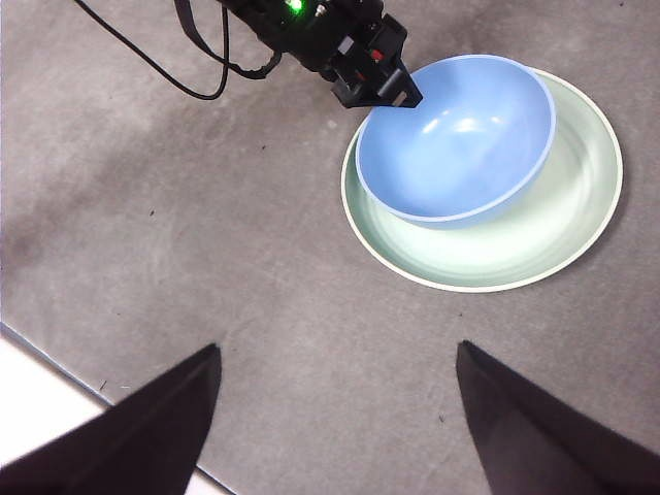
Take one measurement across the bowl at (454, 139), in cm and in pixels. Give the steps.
Physical size: about 13.7 cm
Opposite edges: (386, 207), (535, 73)
Size in pixels = sqrt((535 - 386)^2 + (207 - 73)^2) = 200 px
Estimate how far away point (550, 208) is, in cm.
33.8
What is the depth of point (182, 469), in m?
0.10
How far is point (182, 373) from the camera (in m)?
0.10
